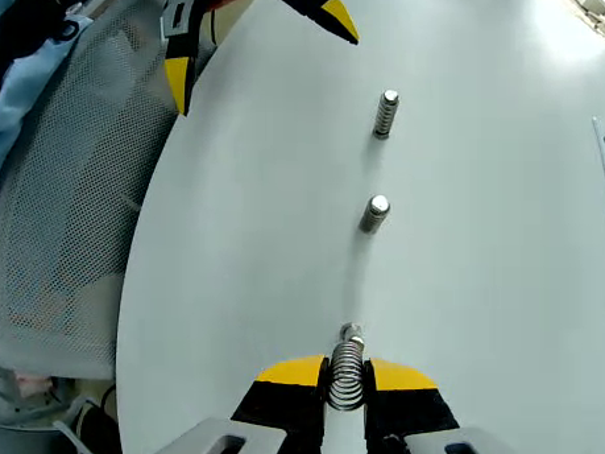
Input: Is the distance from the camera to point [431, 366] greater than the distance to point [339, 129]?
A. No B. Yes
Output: A
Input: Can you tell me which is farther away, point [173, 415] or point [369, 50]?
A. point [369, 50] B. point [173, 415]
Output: A
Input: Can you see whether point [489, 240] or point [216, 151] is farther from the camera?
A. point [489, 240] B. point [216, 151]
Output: B
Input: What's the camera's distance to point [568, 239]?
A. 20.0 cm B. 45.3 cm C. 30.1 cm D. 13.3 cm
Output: A
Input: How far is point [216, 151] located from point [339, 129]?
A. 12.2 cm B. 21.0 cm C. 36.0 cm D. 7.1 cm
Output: A
